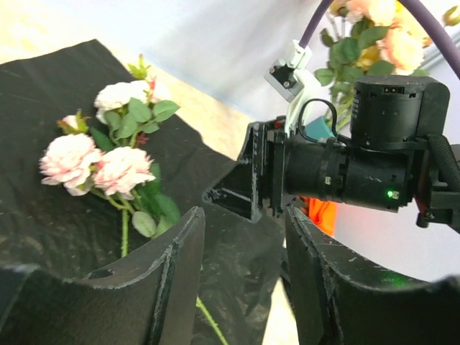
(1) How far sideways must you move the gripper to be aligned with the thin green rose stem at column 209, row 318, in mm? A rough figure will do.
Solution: 47 to the left
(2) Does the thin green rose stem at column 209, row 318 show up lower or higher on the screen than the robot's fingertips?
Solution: lower
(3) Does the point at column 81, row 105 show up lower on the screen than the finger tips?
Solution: no
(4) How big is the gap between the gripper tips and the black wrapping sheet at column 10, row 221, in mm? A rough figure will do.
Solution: 292
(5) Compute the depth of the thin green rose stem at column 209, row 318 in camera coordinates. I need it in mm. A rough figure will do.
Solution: 432
